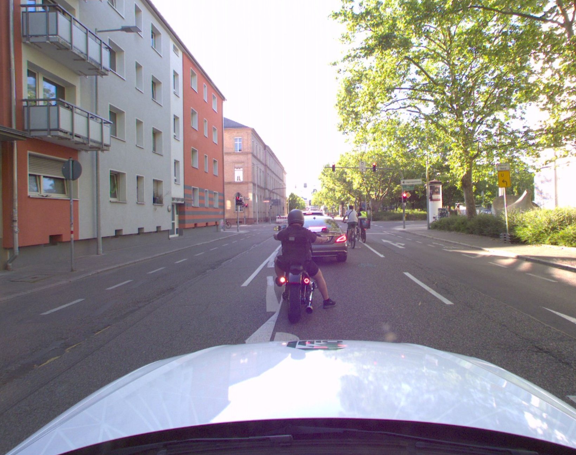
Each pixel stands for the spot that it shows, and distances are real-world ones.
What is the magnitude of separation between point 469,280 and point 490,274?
1091mm

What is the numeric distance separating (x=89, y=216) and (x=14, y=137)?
178 inches

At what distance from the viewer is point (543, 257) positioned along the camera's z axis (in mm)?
10167

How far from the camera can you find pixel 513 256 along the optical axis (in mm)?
11300

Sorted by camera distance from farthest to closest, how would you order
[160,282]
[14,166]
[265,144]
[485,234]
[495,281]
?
[265,144], [485,234], [14,166], [160,282], [495,281]

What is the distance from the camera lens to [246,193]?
48.9m

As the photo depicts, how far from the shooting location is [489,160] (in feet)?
80.5

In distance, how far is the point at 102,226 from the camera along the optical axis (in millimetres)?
14253

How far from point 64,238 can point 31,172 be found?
2.34 m

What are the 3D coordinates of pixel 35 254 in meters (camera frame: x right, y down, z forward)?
(-7.76, 0.81, 11.21)

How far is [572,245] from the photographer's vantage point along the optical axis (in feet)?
36.5

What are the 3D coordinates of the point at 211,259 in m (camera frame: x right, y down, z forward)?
(-2.64, 1.11, 12.35)

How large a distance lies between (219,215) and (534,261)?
24.9m

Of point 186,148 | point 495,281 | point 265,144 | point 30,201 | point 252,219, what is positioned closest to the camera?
point 495,281

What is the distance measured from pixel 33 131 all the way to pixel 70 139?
904 mm

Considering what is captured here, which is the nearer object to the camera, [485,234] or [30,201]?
[30,201]

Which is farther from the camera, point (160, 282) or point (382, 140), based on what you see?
point (382, 140)

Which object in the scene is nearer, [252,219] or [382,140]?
[382,140]

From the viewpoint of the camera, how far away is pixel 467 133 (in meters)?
16.6

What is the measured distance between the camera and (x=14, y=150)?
10.0 meters

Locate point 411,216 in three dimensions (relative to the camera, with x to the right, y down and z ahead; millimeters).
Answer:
(18793, -1611, 50462)

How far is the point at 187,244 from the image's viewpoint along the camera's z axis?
59.1ft

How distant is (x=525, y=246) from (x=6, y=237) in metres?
17.1
